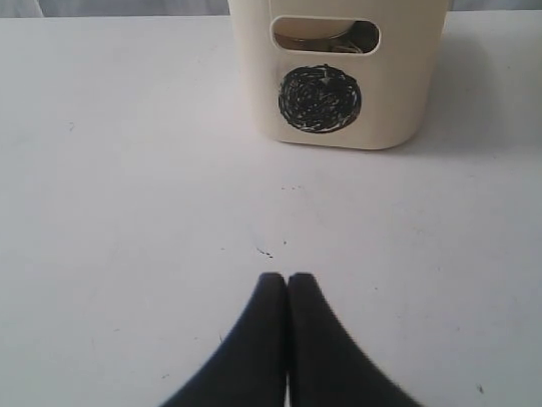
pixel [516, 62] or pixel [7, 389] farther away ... pixel [516, 62]
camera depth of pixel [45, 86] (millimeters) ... 542
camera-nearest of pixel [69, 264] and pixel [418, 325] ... pixel [418, 325]
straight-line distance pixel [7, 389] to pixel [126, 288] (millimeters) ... 81
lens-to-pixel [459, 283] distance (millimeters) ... 308
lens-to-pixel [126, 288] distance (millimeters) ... 321
